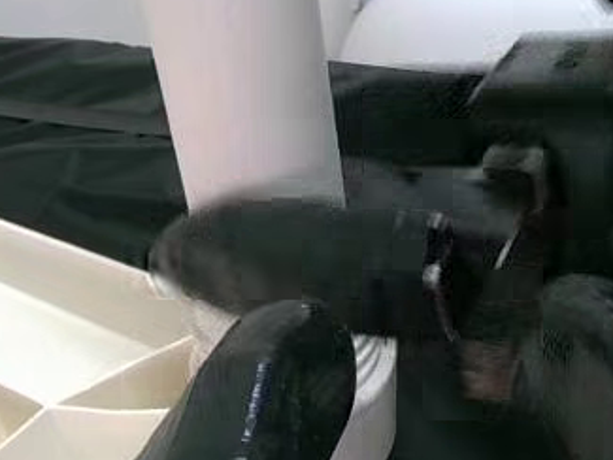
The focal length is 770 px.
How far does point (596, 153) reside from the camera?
127 millimetres

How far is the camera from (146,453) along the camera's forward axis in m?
0.072

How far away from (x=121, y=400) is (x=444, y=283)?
0.132m

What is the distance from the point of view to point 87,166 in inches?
15.57

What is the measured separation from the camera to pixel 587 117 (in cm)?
12.6

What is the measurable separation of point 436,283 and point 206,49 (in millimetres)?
71

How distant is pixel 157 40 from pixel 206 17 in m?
0.015

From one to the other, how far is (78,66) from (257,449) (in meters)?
0.492

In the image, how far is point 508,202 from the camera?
0.398ft

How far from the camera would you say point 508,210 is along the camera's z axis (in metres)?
0.120

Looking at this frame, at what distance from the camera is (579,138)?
12.8 cm

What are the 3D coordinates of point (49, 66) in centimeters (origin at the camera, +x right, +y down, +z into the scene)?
(-17.2, -11.0, 52.5)

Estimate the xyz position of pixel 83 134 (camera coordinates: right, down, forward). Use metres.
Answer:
(-0.122, -0.053, 0.430)

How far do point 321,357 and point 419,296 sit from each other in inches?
1.05

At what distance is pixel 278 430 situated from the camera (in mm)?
71

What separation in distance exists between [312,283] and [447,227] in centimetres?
2.4

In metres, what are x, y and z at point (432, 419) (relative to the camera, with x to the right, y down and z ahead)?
(0.036, 0.053, 0.214)

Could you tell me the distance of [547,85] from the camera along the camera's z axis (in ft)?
0.430
